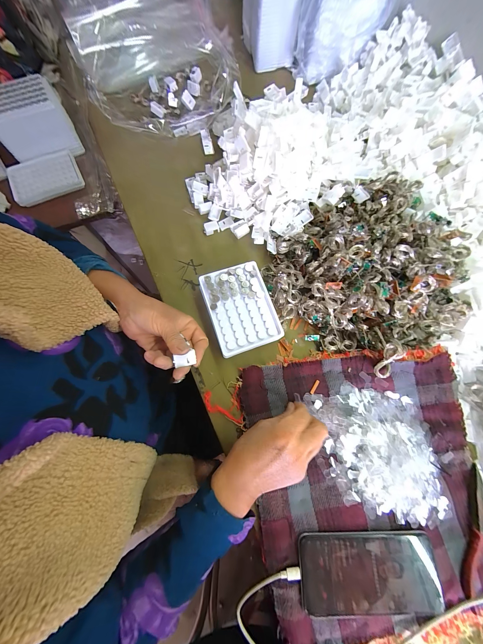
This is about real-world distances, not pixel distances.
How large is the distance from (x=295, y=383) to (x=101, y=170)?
0.583m

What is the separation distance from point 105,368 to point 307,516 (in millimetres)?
316

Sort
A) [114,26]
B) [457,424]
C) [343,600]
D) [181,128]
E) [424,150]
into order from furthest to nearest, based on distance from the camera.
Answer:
1. [114,26]
2. [181,128]
3. [424,150]
4. [457,424]
5. [343,600]

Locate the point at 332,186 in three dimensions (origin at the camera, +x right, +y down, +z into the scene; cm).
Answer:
(15.5, -22.9, 36.2)

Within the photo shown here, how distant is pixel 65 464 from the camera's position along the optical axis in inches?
7.60

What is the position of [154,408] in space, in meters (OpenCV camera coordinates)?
(-0.152, 0.151, 0.374)

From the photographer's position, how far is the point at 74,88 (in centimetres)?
49.8

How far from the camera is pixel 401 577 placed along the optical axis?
0.249m

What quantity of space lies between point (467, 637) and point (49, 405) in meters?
0.545

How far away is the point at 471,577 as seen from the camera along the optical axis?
0.825ft

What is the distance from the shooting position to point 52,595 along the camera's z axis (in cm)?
15.2

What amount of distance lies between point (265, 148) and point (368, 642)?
2.083 feet

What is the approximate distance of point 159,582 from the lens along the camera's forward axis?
225 mm

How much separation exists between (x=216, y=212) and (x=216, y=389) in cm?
30.2

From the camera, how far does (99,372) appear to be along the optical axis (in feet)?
0.855

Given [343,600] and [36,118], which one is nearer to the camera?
[343,600]

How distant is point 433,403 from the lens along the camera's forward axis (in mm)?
296

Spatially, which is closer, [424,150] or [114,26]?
[424,150]

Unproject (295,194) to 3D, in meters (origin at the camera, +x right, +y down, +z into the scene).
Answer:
(0.088, -0.207, 0.349)

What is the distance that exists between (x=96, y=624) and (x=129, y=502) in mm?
89

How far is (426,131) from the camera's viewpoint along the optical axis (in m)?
0.393

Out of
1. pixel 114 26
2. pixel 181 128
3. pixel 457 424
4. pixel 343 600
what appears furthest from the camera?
pixel 114 26

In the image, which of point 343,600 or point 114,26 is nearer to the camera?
point 343,600
